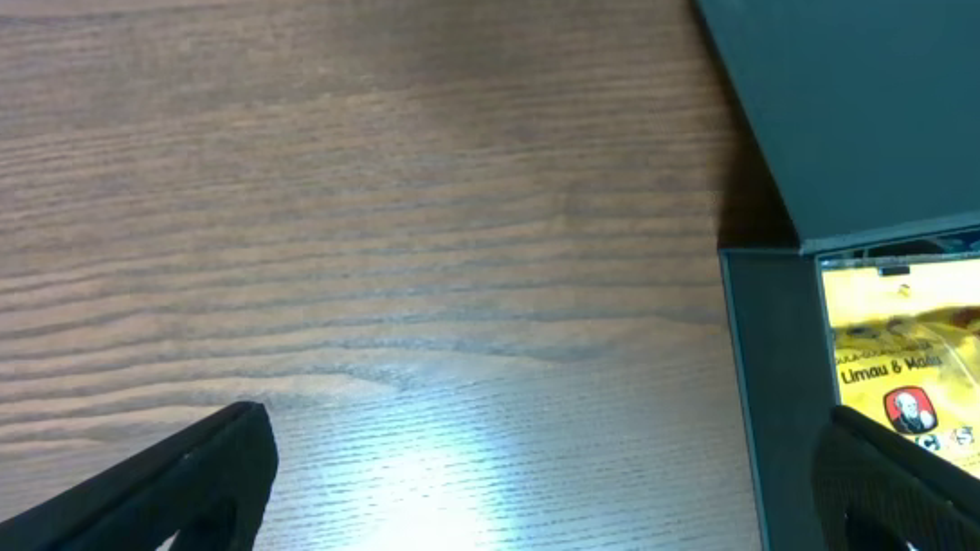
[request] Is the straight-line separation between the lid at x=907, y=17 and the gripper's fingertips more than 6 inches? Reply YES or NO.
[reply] YES
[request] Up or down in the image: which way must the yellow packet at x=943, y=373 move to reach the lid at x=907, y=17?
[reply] up
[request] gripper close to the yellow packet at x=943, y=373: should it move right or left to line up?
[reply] right
